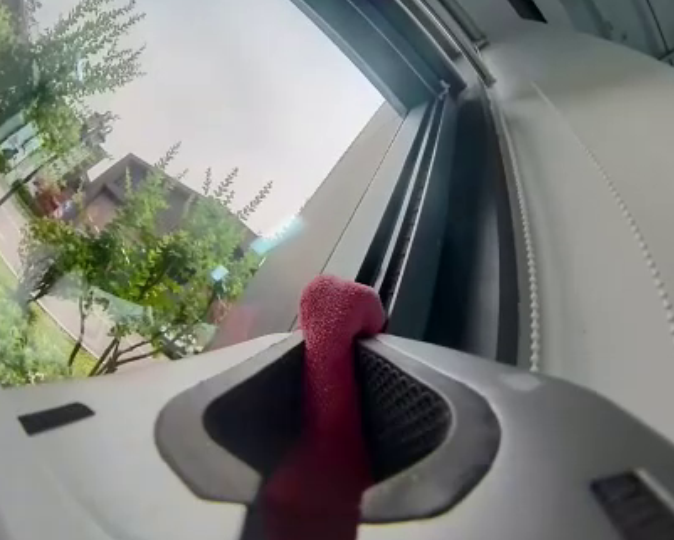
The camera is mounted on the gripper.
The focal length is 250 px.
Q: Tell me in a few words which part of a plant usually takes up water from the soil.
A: The roots.
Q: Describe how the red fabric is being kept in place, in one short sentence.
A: It is held in the gripper, between the dark textured pads.
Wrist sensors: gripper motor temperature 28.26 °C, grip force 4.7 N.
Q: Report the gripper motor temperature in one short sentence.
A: The gripper motor temperature is 28.26 °C.
Q: How far away does the spot at (454, 362) sit from the point where this was shot? No need to be exact.
A: The camera is 79 millimeters from the spot at (454, 362).
Q: between the red cloth at (331, 419) and the spot at (545, 169) which is further from camera
A: Looks like the spot at (545, 169).
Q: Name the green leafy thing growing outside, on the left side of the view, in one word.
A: Tree
Q: What's the length of the vector from the spot at (239, 421) to the spot at (385, 2)? No need to be exact.
A: Straight line: 486 millimeters.
Q: Which of the spot at (316, 322) and the spot at (347, 270) is at the greater distance from the camera?
A: The farther one is the spot at (347, 270).
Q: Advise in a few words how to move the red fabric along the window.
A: Keep a firm grip and wipe gently.
